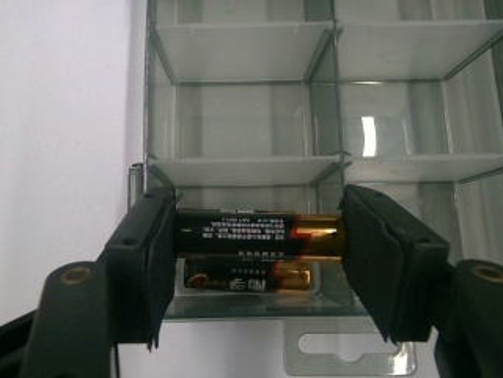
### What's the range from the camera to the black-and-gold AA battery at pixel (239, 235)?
0.084 m

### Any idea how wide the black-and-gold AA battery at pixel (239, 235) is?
0.012 m

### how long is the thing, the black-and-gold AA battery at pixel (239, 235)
0.042 m

